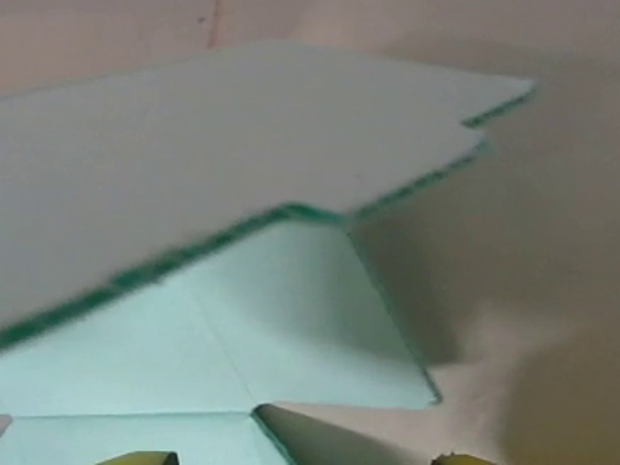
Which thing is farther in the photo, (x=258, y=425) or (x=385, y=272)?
(x=258, y=425)

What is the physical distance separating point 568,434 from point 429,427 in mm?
22

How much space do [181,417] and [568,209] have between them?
10.0 cm

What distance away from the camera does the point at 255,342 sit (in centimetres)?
12.5

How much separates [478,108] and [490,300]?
2.6cm

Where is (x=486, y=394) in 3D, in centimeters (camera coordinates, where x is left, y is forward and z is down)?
(-2.4, 9.4, 2.2)

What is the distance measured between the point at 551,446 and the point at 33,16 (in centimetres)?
14.3

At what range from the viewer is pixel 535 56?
0.080 meters

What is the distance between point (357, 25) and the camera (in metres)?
0.096

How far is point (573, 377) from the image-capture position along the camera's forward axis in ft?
0.278

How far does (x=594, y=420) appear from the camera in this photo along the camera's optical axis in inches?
3.31

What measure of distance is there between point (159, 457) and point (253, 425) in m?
0.048

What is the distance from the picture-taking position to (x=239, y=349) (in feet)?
0.422

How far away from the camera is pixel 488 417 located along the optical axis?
0.095 meters

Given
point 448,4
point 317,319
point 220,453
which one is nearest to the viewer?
point 448,4

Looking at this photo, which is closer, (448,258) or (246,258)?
(448,258)

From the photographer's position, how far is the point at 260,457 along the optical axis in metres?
0.134

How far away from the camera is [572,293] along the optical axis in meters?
0.083

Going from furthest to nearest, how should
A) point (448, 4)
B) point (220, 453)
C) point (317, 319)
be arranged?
point (220, 453), point (317, 319), point (448, 4)

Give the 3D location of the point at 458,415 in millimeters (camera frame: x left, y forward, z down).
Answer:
(-21, 98, 26)

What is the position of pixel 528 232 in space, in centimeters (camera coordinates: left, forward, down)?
(-2.7, 8.5, 0.0)

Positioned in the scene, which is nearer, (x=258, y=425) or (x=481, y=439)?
(x=481, y=439)

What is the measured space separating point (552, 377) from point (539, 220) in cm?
2.0
